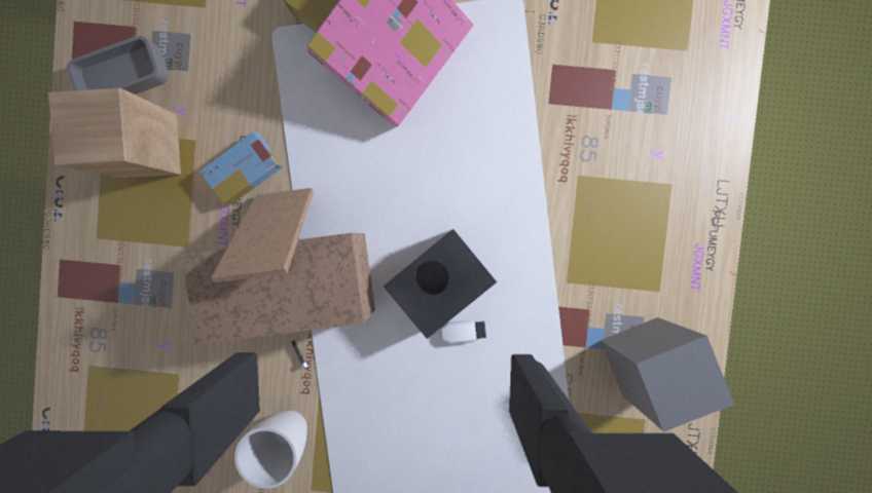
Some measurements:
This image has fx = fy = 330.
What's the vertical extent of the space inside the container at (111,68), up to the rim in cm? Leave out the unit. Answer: 1
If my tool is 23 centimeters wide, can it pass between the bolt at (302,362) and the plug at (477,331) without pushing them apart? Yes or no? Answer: no
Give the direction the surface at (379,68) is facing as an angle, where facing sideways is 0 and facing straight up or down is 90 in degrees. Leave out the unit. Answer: 69
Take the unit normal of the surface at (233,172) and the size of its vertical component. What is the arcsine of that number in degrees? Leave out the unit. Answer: 90
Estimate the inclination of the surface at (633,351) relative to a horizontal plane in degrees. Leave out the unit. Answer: 90
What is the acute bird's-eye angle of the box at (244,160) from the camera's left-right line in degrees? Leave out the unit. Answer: 36
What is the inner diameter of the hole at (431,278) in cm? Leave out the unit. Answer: 3
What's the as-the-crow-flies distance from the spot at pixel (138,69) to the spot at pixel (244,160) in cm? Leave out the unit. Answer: 12
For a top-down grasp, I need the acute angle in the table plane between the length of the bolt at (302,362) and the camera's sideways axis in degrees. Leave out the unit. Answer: 65
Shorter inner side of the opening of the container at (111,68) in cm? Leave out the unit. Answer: 3
